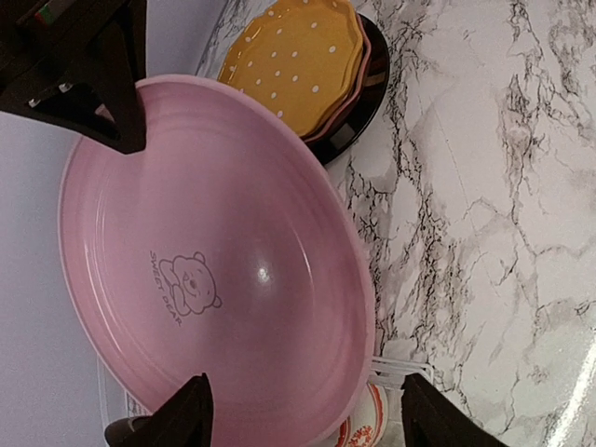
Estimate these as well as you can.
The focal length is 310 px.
**Check whether the pink plate at <209, 244> lies right of the TCP.**
No

**Starting from the current fingertip position, how should the arm move in the gripper frame to reach the yellow dotted plate at <294, 60>? Reply in plain English.**
To get to the yellow dotted plate at <294, 60>: 0.5 inches to the left, 5.1 inches up and 11.0 inches forward.

**Given the gripper's current pointing direction, how far ahead of the fingertips is the pink plate at <209, 244>? Tell me briefly.**
2.6 inches in the pointing direction.

